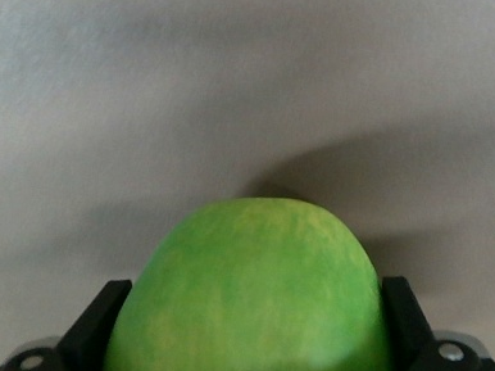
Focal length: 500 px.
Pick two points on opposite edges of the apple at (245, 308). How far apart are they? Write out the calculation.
Actual size ≈ 6.7 cm
Opposite edges: (122, 308), (381, 308)
Size in pixels = 381 − 122 = 259 px
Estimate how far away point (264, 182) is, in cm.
17.6
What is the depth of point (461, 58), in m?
0.154
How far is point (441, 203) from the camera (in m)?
0.170
